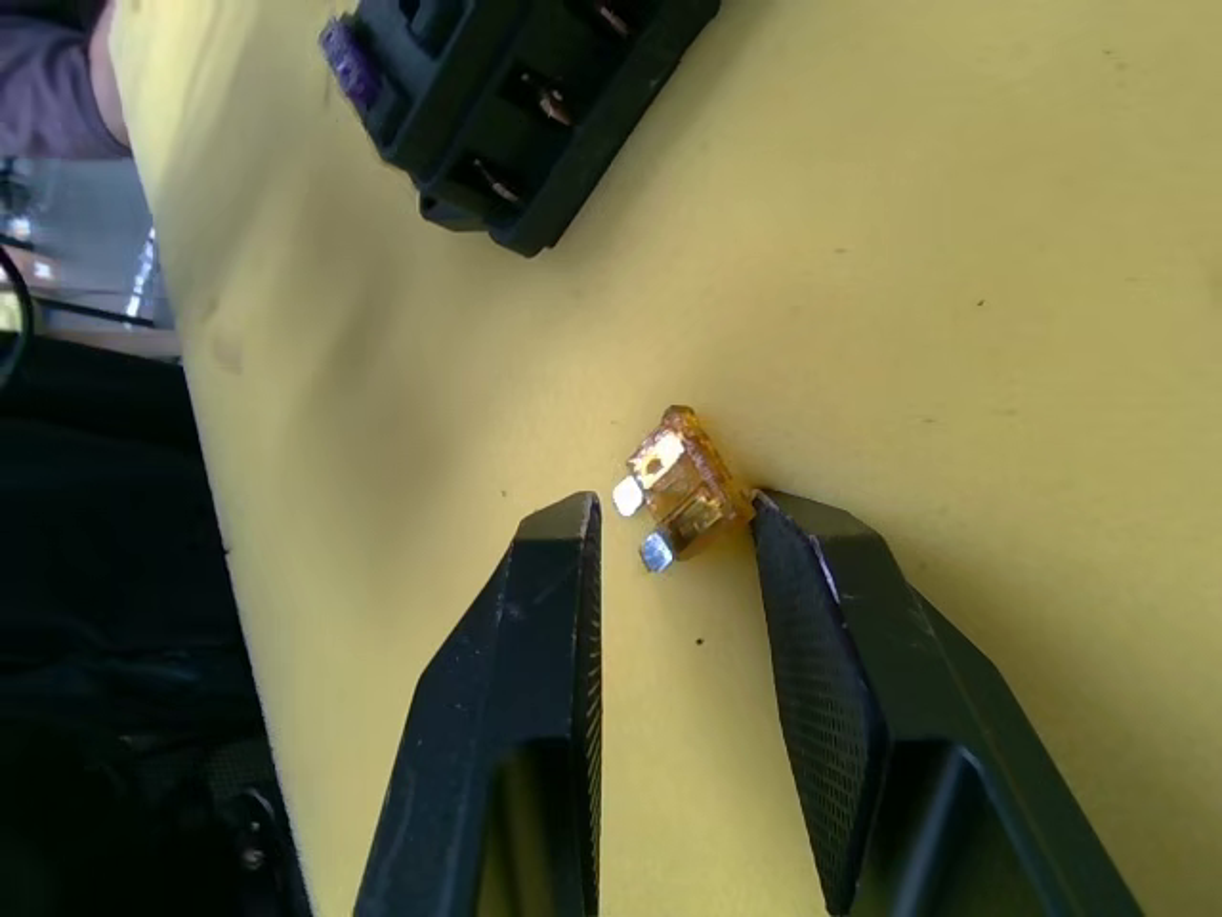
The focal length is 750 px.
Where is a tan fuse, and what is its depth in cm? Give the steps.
Location: (680, 488)
Endpoints: (647, 440), (704, 537)
Span in pixels = sqrt((704 - 647)^2 + (537 - 440)^2) = 113 px
Real span: about 1.6 cm
Distance from the camera = focal length * real span / span in pixels = 750 * 1.6 / 113 = 10.6 cm
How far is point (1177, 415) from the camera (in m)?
0.07
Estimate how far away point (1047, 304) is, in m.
0.08
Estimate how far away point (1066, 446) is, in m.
0.07
